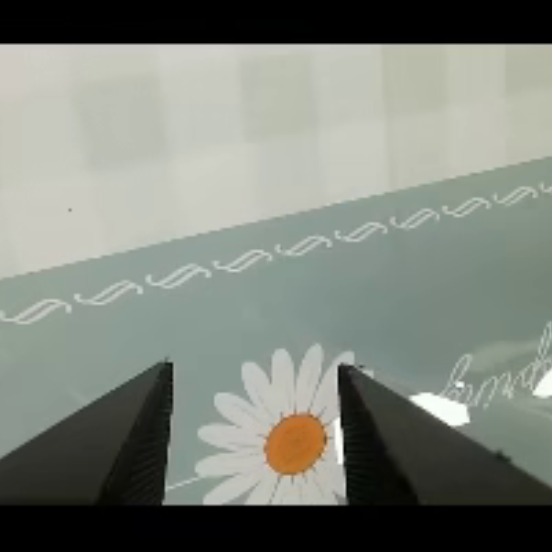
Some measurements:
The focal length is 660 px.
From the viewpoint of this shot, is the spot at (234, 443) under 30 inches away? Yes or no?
Yes
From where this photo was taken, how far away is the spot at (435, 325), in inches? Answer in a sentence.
The spot at (435, 325) sits about 15.3 inches away.
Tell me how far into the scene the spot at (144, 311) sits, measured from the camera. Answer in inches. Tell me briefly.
12.6 inches from the camera.
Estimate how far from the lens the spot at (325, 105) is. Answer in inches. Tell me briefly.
13.2 inches, roughly.
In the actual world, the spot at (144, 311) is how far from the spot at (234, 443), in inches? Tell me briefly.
3.6 inches or so.
